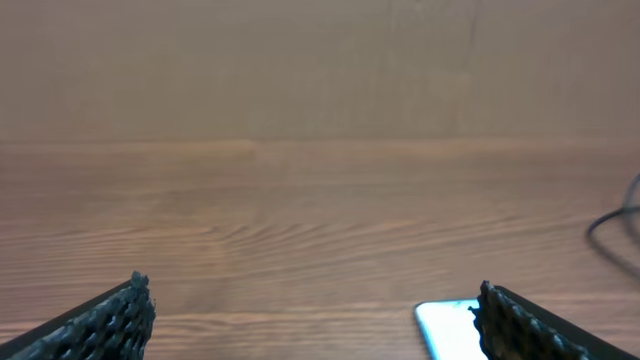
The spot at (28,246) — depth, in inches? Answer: Close to 14.3 in.
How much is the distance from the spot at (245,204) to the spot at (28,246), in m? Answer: 0.233 m
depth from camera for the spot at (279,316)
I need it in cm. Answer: I'd say 29.3 cm.
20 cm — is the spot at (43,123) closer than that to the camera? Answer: No.
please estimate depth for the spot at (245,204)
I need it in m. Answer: Estimated at 0.438 m.
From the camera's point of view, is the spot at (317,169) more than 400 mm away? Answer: Yes.
